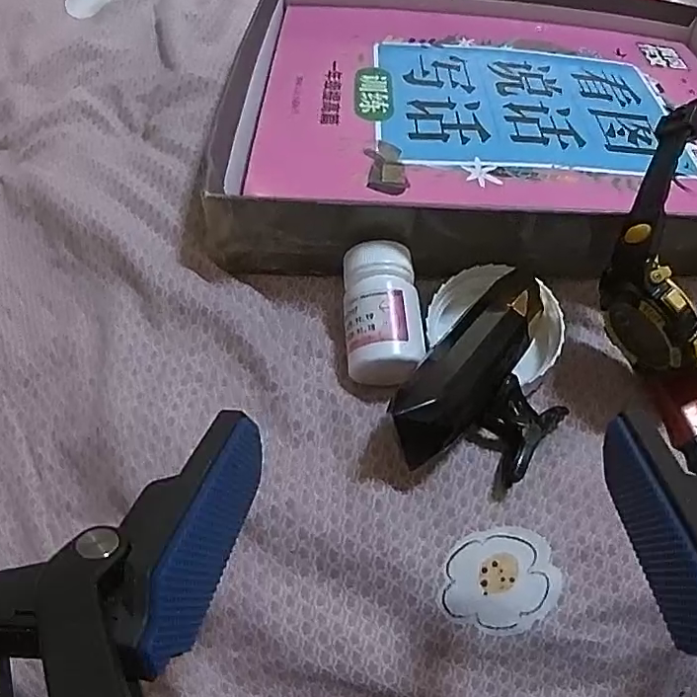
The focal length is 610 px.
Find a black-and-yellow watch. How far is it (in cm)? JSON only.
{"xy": [641, 315], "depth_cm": 19.1}
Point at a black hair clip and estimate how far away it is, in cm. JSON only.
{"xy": [523, 440], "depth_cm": 18.5}
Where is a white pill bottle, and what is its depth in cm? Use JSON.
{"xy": [381, 326], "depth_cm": 19.9}
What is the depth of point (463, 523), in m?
0.171
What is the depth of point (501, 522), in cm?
17.2
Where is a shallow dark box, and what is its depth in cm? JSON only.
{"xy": [523, 245], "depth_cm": 22.8}
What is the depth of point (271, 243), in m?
0.217
